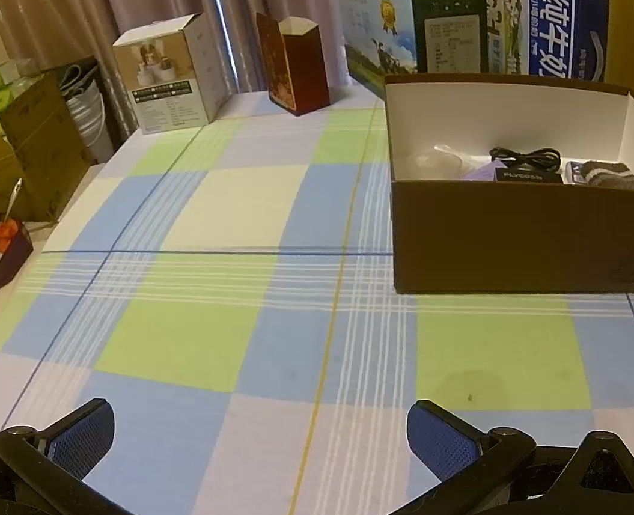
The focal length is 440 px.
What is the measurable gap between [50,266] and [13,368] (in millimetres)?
168

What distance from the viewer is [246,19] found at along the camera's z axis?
1425 millimetres

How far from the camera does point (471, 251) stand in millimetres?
368

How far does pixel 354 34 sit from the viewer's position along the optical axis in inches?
28.95

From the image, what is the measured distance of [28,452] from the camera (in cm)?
6.8

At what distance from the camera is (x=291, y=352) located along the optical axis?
37.7 centimetres

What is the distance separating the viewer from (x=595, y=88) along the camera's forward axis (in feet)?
1.537

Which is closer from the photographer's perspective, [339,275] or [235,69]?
[339,275]

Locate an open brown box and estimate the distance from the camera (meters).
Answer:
(551, 241), 0.348 meters

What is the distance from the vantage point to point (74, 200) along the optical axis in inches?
50.77

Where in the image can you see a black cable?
(527, 157)

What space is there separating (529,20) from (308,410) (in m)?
0.636

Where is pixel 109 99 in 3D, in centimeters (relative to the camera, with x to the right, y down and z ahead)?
(-81.3, -65.7, 159.8)

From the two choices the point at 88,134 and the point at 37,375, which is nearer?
the point at 37,375

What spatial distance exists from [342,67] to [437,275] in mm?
1346

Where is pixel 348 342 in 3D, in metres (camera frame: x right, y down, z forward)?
(0.027, 0.072, 0.379)

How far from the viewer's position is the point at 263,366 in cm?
36.8

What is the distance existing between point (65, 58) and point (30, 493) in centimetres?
202.5

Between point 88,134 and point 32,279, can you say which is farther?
point 88,134
